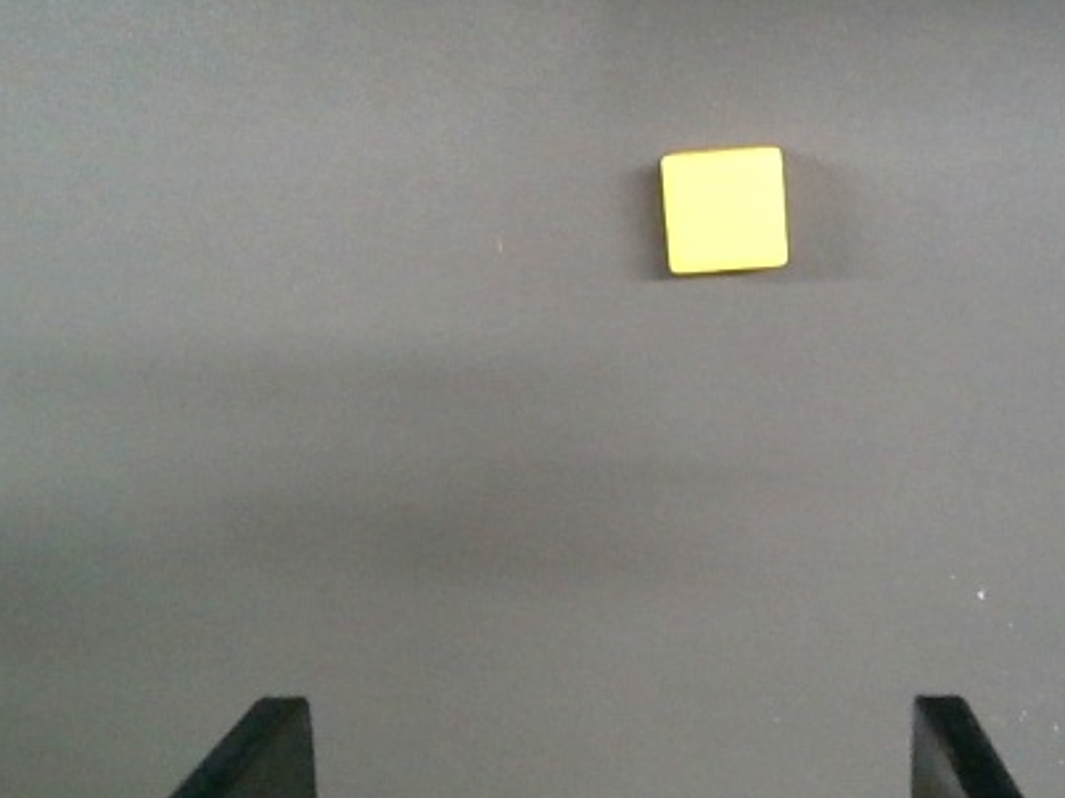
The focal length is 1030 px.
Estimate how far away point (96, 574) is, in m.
0.54
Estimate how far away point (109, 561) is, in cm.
53.8
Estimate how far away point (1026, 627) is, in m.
0.52
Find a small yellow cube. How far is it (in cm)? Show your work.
Pixel: (722, 215)
Edge pixels: (719, 148), (730, 272)
Apparent size = sqrt((730 - 719)^2 + (272 - 148)^2) = 124 px
Physical size: about 5.2 cm
Depth = focal length * physical size / apparent size = 1030 * 5.2 / 124 = 43.2 cm
